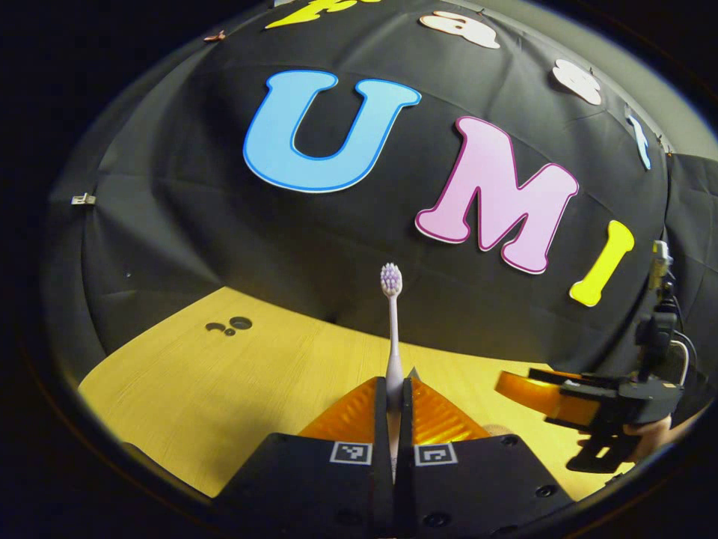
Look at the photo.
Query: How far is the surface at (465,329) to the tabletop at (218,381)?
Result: 55.4 cm
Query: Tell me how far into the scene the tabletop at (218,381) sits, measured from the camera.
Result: 29.0 cm
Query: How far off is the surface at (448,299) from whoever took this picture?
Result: 50.7 cm
